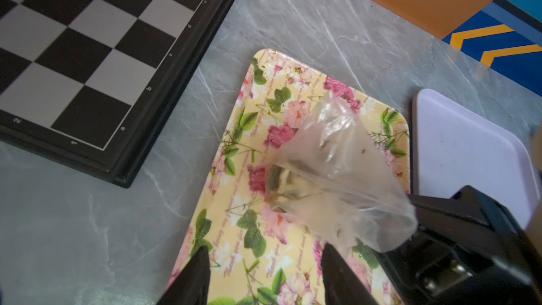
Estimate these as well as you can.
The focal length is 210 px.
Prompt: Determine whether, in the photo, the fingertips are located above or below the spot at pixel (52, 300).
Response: Above.

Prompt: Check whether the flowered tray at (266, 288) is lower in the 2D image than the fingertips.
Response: Yes.

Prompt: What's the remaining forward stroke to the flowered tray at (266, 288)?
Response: Approximately 4.0 centimetres.

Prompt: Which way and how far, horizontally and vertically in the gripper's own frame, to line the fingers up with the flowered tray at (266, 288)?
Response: Left by 0.1 centimetres, then down by 9.5 centimetres.

